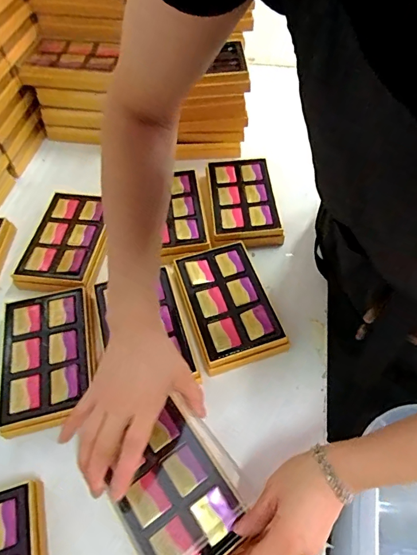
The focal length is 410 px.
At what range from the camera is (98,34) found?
829mm

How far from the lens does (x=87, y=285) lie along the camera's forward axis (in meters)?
0.556

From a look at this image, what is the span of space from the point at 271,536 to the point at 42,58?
0.766 m

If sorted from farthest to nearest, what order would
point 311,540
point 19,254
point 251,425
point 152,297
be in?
point 19,254, point 251,425, point 152,297, point 311,540

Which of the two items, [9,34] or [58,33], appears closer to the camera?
[9,34]

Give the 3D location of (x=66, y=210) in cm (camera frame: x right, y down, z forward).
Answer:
(-21.5, -10.3, 64.5)

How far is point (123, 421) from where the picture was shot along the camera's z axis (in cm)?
37.7

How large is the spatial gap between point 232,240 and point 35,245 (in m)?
0.278

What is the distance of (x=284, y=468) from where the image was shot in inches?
14.62

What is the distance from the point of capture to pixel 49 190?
0.731 meters

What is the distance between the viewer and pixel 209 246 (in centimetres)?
58.9

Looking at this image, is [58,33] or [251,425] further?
[58,33]

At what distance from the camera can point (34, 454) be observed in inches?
18.27

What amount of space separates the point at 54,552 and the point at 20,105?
654mm

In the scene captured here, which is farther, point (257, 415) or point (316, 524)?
point (257, 415)

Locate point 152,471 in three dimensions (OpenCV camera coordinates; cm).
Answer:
(-5.4, 19.2, 41.6)

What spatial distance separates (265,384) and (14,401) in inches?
11.17

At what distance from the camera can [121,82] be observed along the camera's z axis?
1.221 ft

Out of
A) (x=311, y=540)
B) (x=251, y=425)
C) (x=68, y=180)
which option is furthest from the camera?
(x=68, y=180)

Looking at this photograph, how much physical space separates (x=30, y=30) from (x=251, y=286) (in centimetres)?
58.0

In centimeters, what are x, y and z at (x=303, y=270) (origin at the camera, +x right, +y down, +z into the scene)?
(13.8, -1.0, 58.3)

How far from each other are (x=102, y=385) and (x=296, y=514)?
0.665 feet

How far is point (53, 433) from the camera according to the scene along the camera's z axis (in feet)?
1.567
